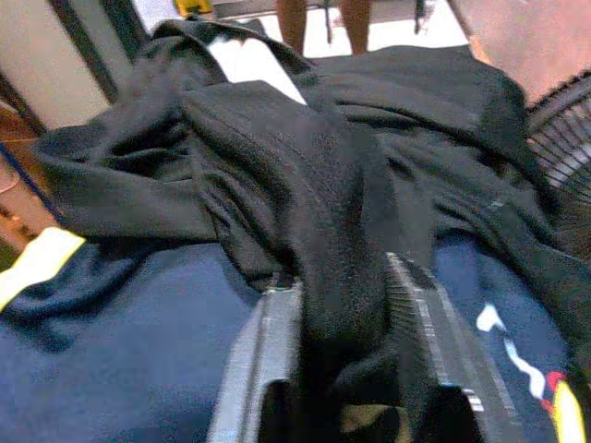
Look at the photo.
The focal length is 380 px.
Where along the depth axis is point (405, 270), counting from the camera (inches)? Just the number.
3.7
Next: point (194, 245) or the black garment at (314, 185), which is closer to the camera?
black garment at (314, 185)
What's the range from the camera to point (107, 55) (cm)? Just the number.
73.4
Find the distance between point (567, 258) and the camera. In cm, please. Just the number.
16.8
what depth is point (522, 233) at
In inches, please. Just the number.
6.4
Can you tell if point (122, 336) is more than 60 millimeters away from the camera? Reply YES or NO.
YES.
